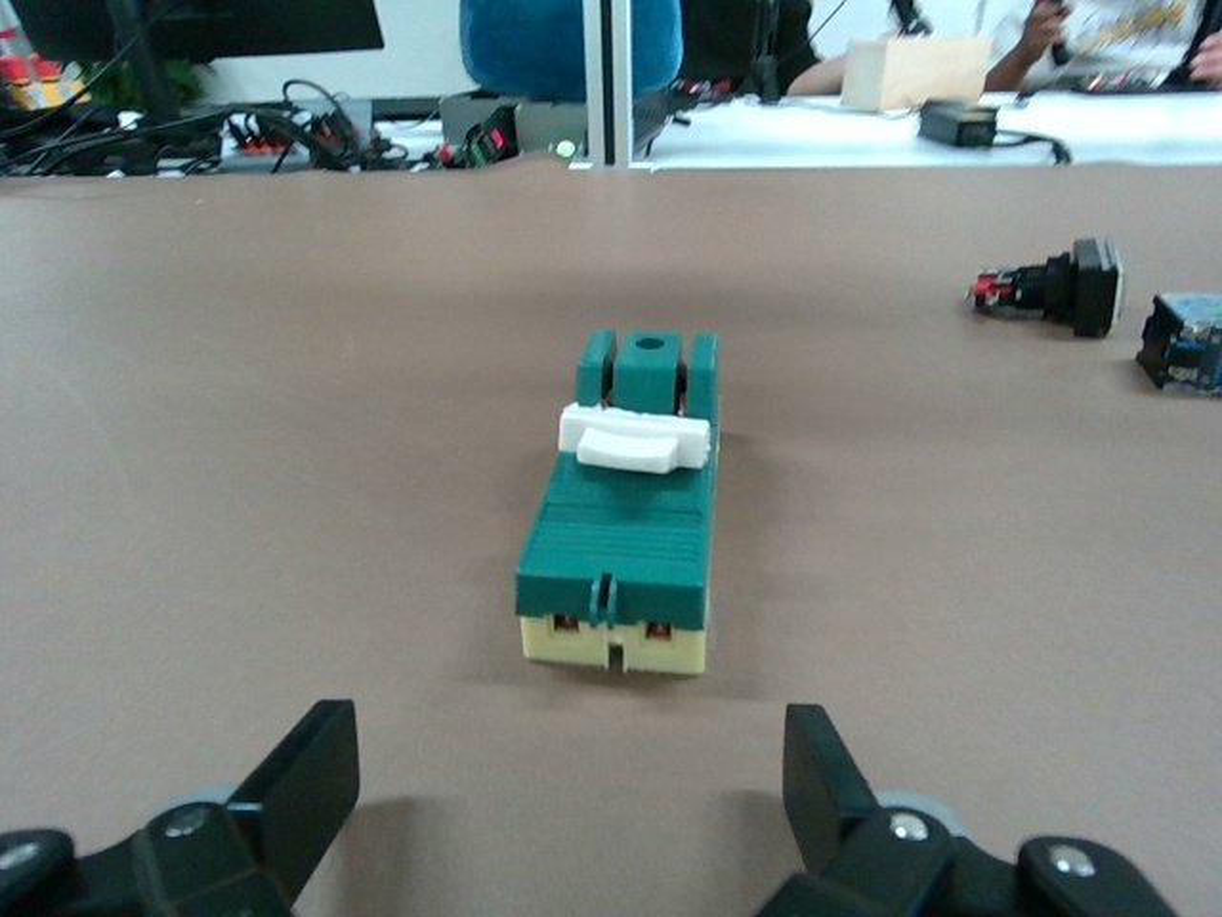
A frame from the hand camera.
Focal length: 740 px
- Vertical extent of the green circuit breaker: 2 inches.
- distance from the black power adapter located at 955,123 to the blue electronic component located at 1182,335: 26 inches.
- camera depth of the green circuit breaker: 7 inches.
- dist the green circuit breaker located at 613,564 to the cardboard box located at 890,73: 45 inches.
